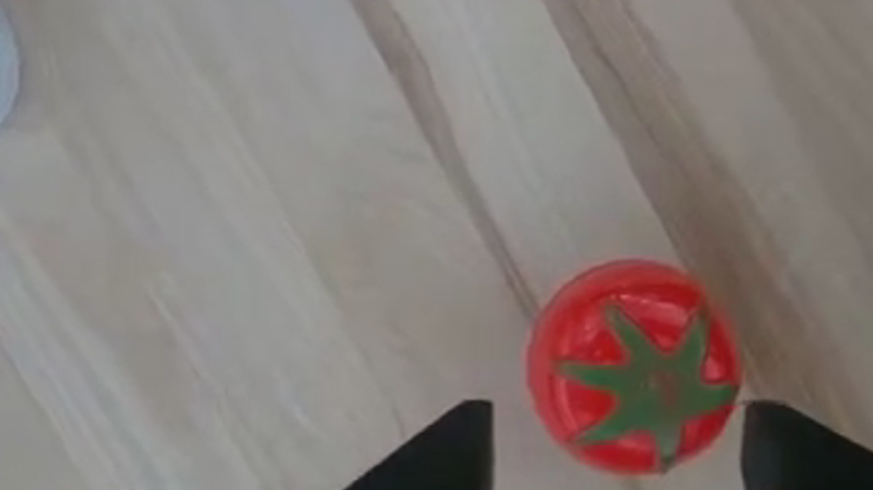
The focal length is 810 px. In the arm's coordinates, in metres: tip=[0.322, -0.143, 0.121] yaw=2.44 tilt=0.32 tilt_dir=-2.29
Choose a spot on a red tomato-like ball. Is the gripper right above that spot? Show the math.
Red tomato-like ball: at (634, 366)
Where the gripper would land: (593, 373)
Error right in the picture ≈ 0.009 m
Error up in the picture ≈ 0.001 m
Picture right, in the arm's axes = (cos(yaw), sin(yaw)) = (cos(2.44), sin(2.44)) = (-0.764, 0.645)
Picture up, in the arm's axes = (-sin(yaw), cos(yaw)) = (-0.645, -0.764)
Move = error right × picture right + error up × picture up = 0.009 × (-0.764, 0.645) + 0.001 × (-0.645, -0.764) = (-0.008, 0.005) m
Goal = tip + move = (0.322, -0.143) + (-0.008, 0.005) = (0.314, -0.138) m
Distance to move = √((-0.008)² + 0.005²) = 0.009 m
Lined up (within 0.02 m)? 0.009 < 0.02, so yes
